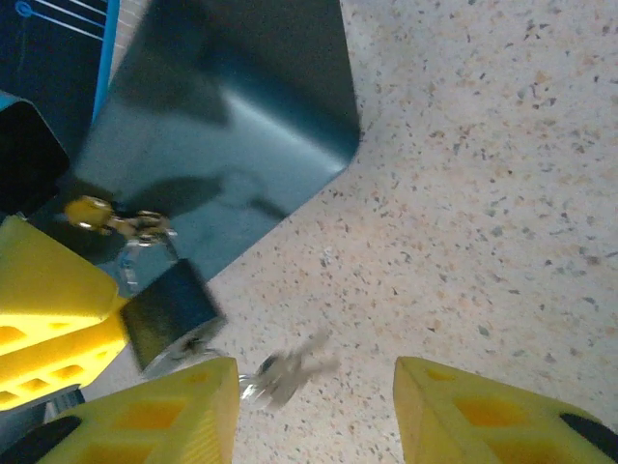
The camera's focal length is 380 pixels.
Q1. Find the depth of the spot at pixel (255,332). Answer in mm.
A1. It's roughly 229 millimetres from the lens.

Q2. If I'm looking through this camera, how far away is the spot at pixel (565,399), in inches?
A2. Roughly 4.5 inches from the viewpoint.

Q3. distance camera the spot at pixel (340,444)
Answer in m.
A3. Estimated at 0.175 metres.

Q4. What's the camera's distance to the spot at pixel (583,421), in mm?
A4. Looks like 61 millimetres.

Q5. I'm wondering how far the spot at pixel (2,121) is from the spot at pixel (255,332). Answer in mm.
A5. approx 161 millimetres

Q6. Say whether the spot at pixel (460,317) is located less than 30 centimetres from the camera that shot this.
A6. Yep

